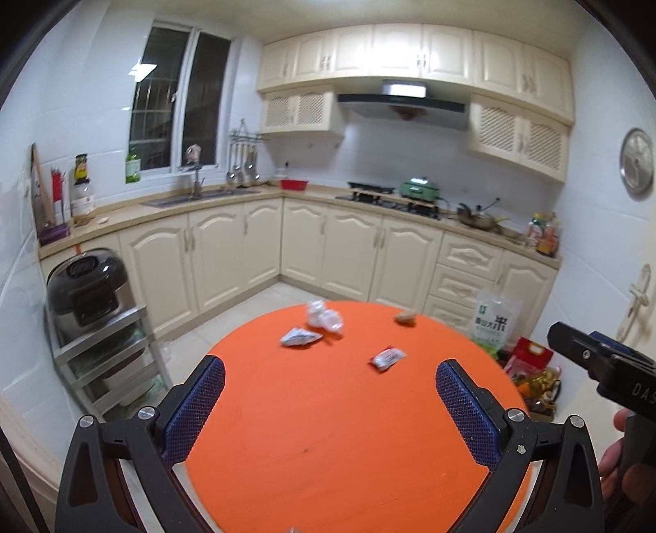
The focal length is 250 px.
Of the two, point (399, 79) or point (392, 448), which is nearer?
point (392, 448)

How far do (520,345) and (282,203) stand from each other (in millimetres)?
1962

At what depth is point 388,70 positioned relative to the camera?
151.4 centimetres

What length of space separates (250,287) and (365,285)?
90.7 cm

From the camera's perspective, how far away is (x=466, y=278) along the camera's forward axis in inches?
66.04

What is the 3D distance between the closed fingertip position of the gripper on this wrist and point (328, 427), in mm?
235

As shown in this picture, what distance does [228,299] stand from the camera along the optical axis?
1.794m

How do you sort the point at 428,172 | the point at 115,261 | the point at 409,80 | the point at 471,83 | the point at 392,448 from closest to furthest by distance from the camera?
the point at 392,448 → the point at 115,261 → the point at 471,83 → the point at 409,80 → the point at 428,172

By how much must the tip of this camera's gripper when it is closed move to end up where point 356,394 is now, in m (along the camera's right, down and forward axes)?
(0.042, 0.125, 0.237)

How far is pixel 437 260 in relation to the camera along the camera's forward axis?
5.743 feet

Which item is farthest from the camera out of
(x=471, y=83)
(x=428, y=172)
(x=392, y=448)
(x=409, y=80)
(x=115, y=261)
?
(x=428, y=172)

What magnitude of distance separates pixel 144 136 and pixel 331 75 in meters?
1.611

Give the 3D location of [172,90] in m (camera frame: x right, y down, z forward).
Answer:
(-1.231, -1.552, 1.357)

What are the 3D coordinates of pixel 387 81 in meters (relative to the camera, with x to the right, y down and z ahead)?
(0.470, -1.637, 1.594)

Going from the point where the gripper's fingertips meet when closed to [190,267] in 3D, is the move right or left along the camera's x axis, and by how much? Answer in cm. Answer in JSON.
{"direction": "left", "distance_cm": 83.4}

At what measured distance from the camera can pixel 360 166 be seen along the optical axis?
7.571 ft

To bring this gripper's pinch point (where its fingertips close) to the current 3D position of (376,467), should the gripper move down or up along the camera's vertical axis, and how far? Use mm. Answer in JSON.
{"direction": "down", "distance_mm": 179}

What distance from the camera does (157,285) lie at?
1259mm

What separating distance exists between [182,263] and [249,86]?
1824 mm

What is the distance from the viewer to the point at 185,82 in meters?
1.395

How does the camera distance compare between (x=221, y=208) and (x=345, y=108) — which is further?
(x=345, y=108)

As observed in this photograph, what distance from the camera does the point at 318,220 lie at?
83.36 inches

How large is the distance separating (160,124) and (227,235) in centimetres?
111.8

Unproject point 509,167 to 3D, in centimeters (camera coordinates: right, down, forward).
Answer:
(149.2, -98.1, 162.9)

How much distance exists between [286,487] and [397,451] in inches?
5.71

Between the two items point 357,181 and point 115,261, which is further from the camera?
point 357,181

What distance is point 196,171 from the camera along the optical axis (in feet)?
5.535
